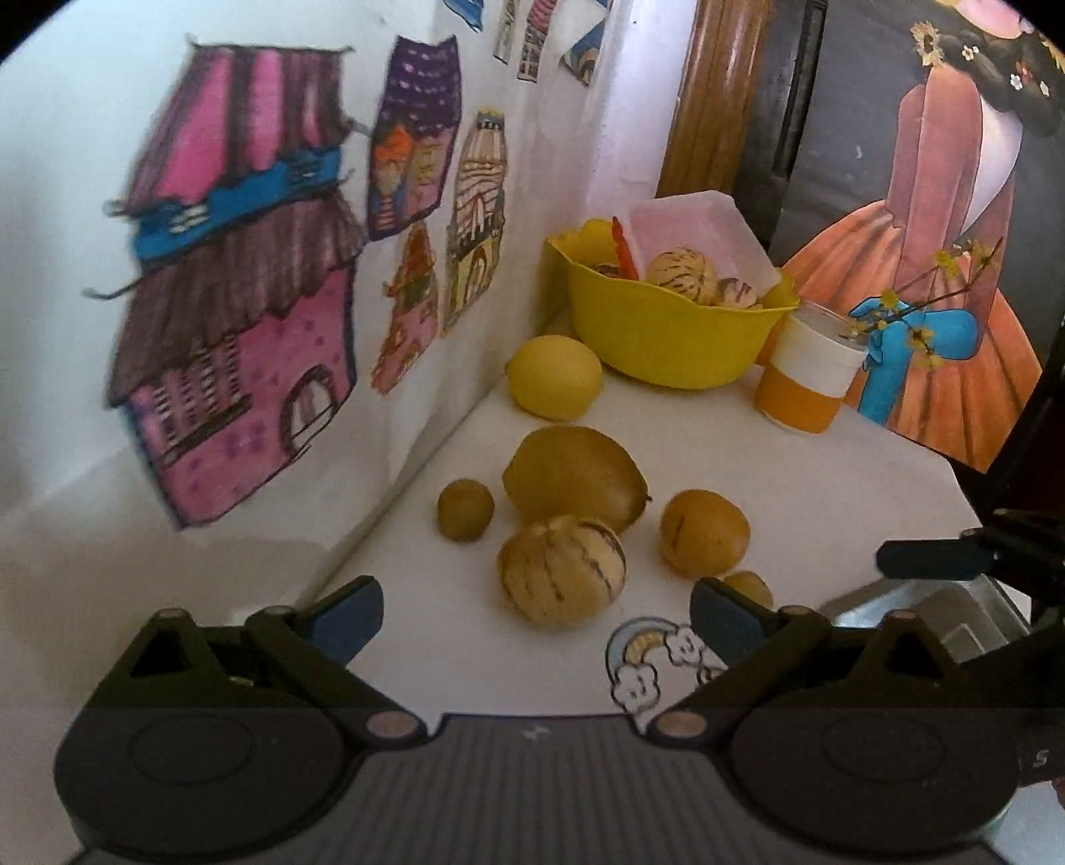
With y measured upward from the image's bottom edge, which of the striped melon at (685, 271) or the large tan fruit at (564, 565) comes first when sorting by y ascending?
the large tan fruit

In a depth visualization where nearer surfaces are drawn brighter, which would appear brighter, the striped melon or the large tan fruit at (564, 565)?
the large tan fruit

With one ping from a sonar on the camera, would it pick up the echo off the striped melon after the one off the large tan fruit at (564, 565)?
yes

